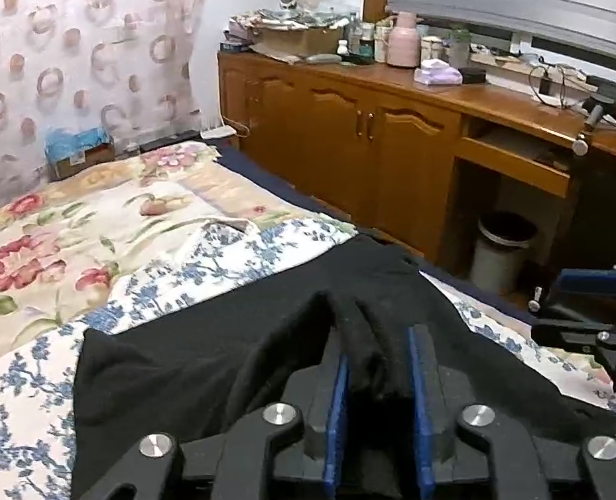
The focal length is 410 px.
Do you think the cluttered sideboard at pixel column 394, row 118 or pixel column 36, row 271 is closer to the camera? pixel column 36, row 271
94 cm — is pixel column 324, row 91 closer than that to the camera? no
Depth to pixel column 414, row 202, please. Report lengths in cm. ~144.1 cm
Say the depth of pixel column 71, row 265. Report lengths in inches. ~34.3 in
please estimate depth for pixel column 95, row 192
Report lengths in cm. ~117.6 cm
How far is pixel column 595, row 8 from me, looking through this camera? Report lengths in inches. ~39.9 in
